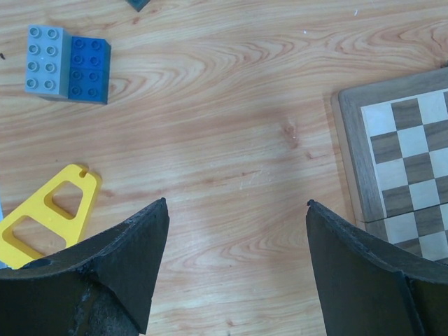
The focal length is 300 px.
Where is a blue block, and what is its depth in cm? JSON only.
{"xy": [89, 80], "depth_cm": 30.5}
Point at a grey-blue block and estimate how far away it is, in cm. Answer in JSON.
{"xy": [50, 38], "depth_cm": 28.2}
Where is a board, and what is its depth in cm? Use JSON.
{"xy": [437, 124], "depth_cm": 32.6}
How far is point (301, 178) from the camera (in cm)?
34.1
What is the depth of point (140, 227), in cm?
10.6
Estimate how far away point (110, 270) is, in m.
0.081
